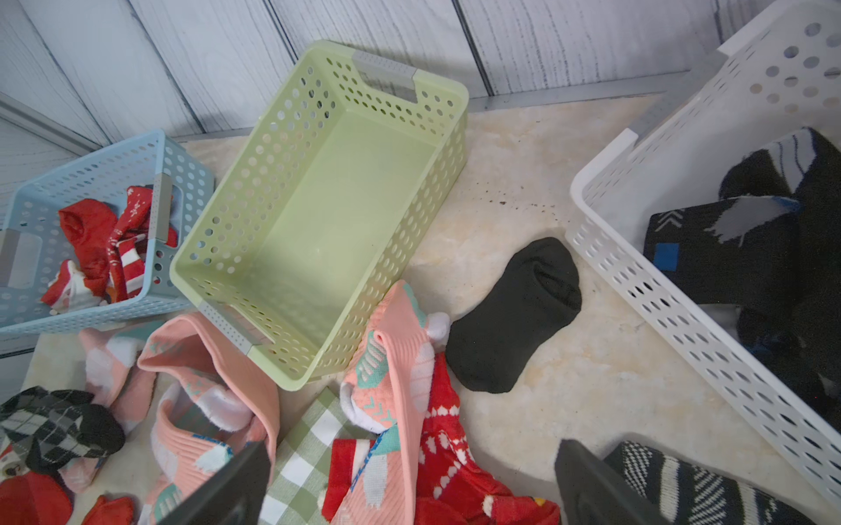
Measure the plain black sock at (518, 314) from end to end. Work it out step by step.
Actual span ≈ 14.9 cm
Endpoints: (459, 381), (571, 256)
Span in pixels = sqrt((571 - 459)^2 + (381 - 256)^2) = 168 px
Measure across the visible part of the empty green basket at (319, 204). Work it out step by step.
Actual span ≈ 29.4 cm
Endpoints: (237, 347), (410, 66)
Span in pixels = sqrt((410 - 237)^2 + (347 - 66)^2) = 330 px
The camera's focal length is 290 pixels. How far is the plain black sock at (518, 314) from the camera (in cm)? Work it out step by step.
Depth = focal length * actual span / span in pixels = 290 * 14.9 / 168 = 25.7 cm
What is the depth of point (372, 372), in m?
0.27
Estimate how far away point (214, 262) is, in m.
0.34
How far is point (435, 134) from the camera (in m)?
0.34
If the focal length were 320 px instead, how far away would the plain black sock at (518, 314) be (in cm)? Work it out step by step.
Depth = focal length * actual span / span in pixels = 320 * 14.9 / 168 = 28.4 cm
